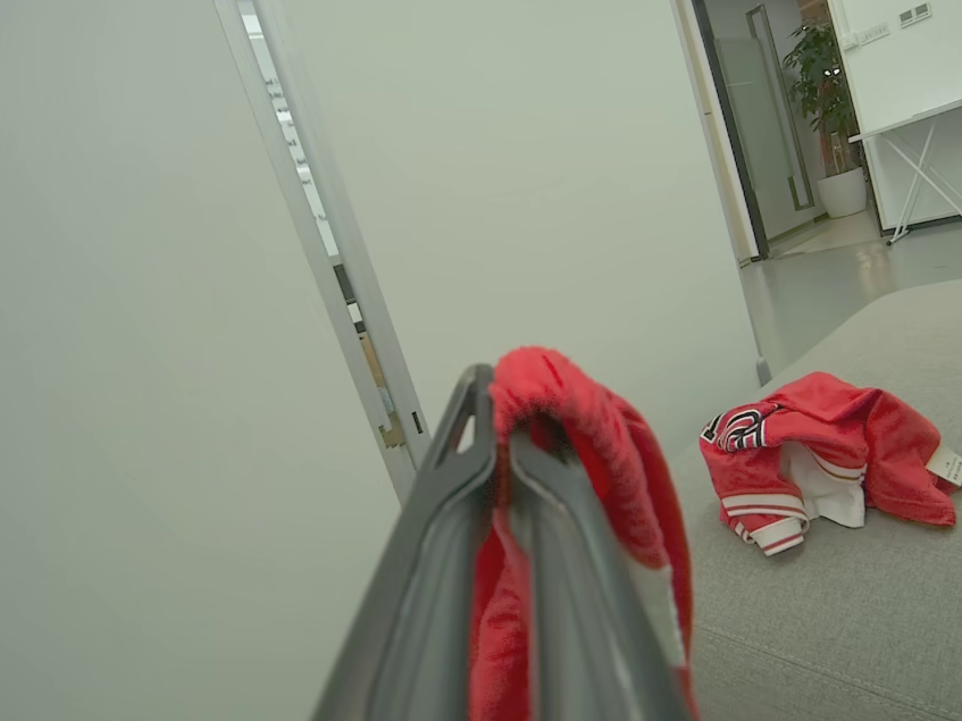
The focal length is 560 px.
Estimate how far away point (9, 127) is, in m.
0.565
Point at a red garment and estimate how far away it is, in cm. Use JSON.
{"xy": [870, 439], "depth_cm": 45.6}
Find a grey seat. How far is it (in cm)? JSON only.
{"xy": [870, 633], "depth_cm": 38.2}
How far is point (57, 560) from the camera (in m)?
0.571
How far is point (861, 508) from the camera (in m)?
0.464
